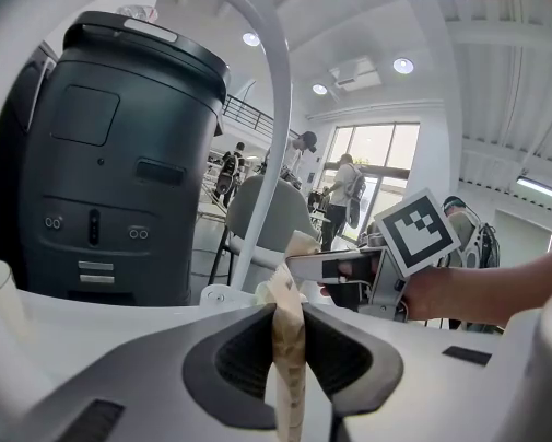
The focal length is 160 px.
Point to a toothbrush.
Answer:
(289, 379)

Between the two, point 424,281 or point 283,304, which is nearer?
point 283,304

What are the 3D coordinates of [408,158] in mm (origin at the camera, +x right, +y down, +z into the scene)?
(3673, -1794, 3669)

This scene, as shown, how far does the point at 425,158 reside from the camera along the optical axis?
10.262 ft

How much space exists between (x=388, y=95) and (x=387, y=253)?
5.882m

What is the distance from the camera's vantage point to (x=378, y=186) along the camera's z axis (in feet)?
14.392

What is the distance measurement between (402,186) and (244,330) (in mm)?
5235

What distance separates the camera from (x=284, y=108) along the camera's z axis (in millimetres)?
127

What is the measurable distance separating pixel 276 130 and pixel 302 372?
195mm

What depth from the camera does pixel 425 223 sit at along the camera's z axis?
0.387 ft

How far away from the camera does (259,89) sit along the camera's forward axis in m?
4.878

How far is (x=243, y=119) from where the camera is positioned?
5.165 m

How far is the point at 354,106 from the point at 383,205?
3.337 metres

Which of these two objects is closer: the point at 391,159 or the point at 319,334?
the point at 319,334

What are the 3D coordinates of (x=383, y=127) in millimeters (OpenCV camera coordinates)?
(3390, -3038, 4285)

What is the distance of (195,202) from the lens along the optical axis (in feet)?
1.606

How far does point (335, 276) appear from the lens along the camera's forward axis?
0.577 feet

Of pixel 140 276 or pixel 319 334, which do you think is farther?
pixel 140 276
